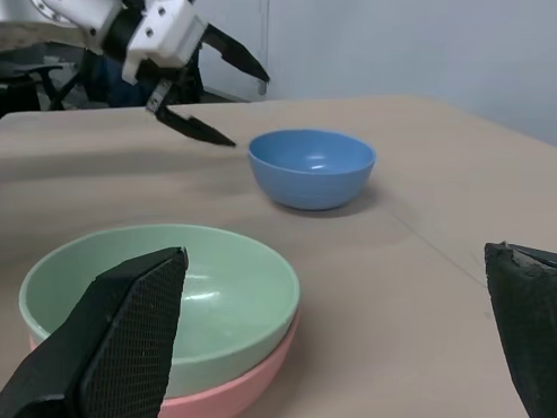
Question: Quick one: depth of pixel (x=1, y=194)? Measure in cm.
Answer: That's 44.8 centimetres.

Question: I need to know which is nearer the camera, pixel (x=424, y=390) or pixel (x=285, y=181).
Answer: Pixel (x=424, y=390) is nearer the lens.

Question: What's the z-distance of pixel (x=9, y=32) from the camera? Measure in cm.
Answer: About 37.6 centimetres.

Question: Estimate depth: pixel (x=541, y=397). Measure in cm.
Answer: Estimated at 7.5 centimetres.

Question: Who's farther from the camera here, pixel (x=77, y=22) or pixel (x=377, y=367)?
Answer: Pixel (x=77, y=22), I'd say.

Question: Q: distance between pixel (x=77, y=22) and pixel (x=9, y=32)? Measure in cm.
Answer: The distance is about 5.6 centimetres.

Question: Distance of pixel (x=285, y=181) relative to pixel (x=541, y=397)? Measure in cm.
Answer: 33.4 centimetres

